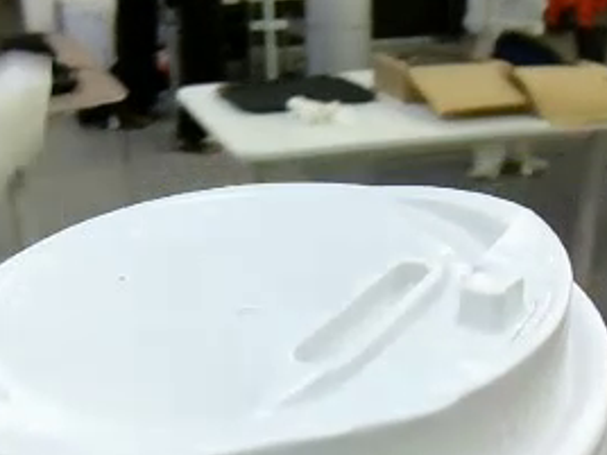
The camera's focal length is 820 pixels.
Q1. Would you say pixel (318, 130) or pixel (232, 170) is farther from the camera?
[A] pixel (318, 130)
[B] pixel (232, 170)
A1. [B]

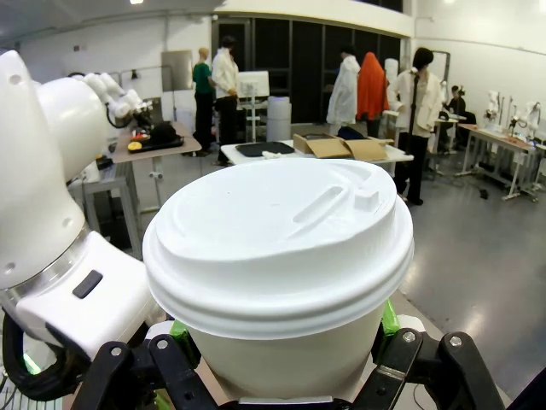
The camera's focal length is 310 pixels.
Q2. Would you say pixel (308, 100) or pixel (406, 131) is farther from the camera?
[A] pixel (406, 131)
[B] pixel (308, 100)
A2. [B]

